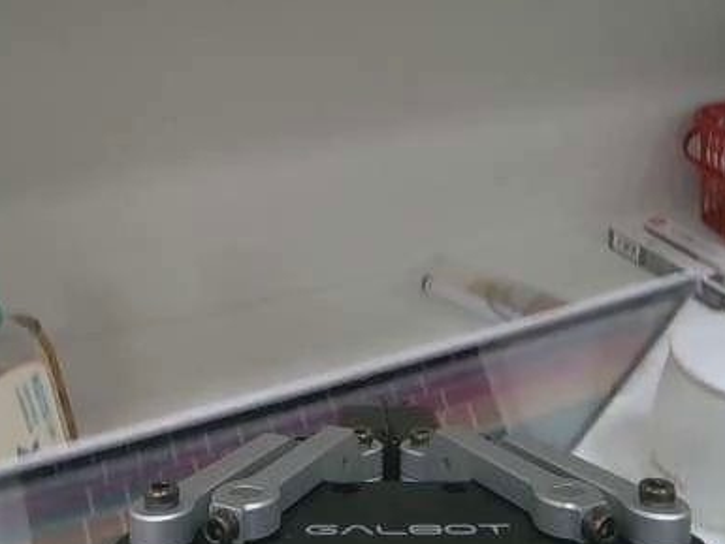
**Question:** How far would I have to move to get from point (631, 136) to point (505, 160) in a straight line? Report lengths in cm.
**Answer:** I'd say 14.0 centimeters.

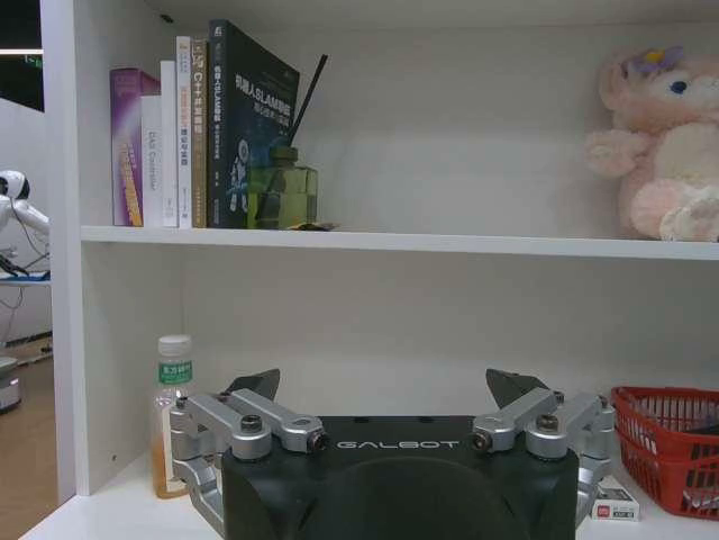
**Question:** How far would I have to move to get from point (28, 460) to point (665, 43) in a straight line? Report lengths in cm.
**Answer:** I'd say 273.2 centimeters.

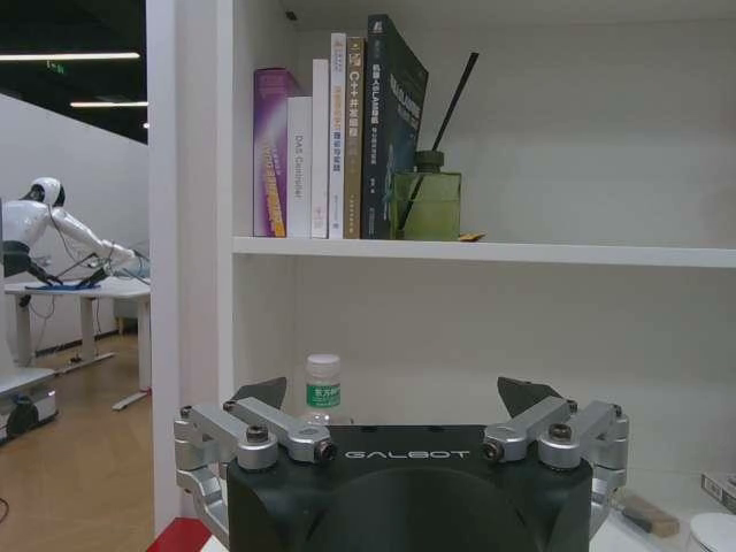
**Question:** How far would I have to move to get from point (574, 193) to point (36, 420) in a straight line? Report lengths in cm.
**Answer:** I'd say 296.4 centimeters.

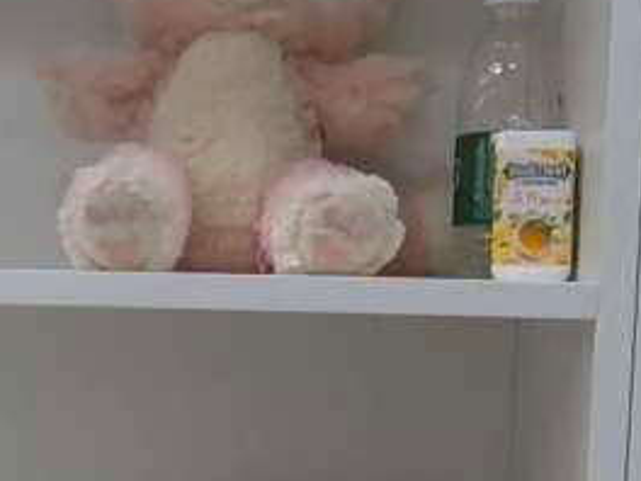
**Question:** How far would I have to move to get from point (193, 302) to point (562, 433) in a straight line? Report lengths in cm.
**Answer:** I'd say 22.5 centimeters.

